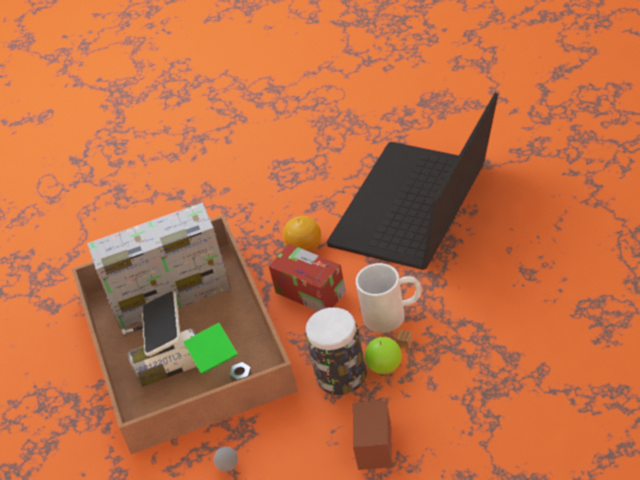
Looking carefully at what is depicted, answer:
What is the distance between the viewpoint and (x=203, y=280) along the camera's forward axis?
7.700 ft

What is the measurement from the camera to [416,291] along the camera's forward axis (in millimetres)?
2254

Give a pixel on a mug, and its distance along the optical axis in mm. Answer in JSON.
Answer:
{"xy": [383, 297], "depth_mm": 2198}

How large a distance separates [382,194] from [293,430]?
0.56 m

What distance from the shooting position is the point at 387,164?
254.8 centimetres

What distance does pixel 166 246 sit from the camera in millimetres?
2254

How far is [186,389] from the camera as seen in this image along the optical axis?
223.7 centimetres

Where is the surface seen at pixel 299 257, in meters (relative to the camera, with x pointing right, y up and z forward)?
(-0.037, -0.031, 2.319)

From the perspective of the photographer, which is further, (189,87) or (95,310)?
(189,87)

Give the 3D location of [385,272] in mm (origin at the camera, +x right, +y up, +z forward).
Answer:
(114, -57, 2252)

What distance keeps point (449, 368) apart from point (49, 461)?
694 millimetres

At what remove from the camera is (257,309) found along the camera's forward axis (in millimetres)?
2343

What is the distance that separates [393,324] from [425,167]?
0.41m

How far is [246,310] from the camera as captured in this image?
2.35 m

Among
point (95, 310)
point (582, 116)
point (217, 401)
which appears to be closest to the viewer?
point (217, 401)

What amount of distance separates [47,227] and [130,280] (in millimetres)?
386

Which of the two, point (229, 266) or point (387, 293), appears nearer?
point (387, 293)

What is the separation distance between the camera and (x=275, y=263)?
2.32m
